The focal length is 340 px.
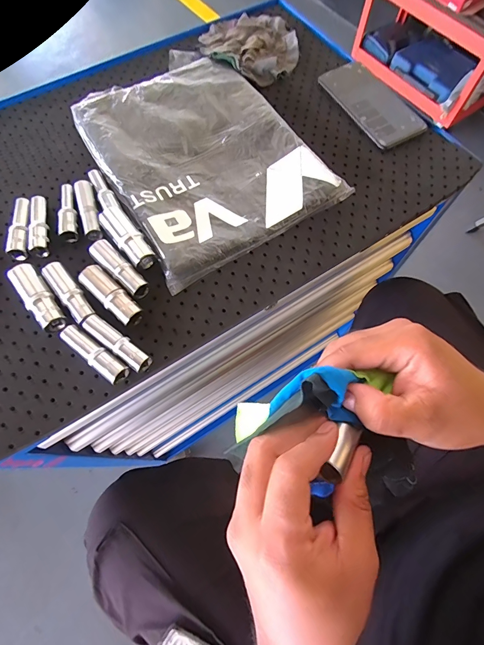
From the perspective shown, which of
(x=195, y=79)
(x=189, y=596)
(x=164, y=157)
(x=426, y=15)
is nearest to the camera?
(x=189, y=596)

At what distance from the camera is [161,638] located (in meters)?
0.34

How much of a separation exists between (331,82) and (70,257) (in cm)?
44.4

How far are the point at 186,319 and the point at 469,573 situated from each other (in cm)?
32.9

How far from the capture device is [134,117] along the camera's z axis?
0.46m

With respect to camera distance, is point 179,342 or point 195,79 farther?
point 195,79

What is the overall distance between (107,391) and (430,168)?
0.48m

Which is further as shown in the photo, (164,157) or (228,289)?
(164,157)

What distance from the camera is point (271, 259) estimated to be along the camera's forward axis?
0.40m

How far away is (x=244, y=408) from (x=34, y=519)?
136.6 centimetres

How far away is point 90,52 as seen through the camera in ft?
6.96

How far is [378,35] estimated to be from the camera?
70.62 inches

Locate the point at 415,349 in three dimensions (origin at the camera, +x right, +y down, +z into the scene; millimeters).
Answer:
(109, 17, 216)

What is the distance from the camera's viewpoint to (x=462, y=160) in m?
0.44

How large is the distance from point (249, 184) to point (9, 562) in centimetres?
142.1

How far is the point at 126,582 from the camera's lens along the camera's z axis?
1.159 feet

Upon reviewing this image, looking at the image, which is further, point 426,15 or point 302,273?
point 426,15

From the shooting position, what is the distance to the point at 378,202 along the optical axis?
0.43 meters

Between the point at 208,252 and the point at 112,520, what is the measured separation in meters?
0.31

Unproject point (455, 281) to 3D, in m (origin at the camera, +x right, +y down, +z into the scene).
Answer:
(1.001, -0.192, 1.613)

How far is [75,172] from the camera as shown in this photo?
45.3 centimetres

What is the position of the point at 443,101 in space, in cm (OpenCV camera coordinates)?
(97.1, -106.5, 166.1)

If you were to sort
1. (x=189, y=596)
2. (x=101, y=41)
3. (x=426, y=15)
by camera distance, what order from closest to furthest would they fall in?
(x=189, y=596) → (x=426, y=15) → (x=101, y=41)
